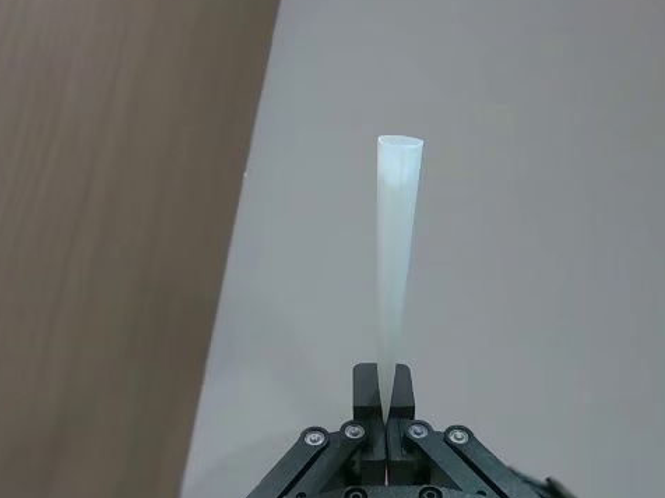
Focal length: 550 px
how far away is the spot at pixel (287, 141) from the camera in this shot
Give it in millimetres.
813

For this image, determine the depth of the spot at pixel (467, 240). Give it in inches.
29.0

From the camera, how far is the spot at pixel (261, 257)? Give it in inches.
31.0

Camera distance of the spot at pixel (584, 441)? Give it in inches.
26.2

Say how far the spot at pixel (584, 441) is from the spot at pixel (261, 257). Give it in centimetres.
49.0

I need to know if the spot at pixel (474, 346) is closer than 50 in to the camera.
yep

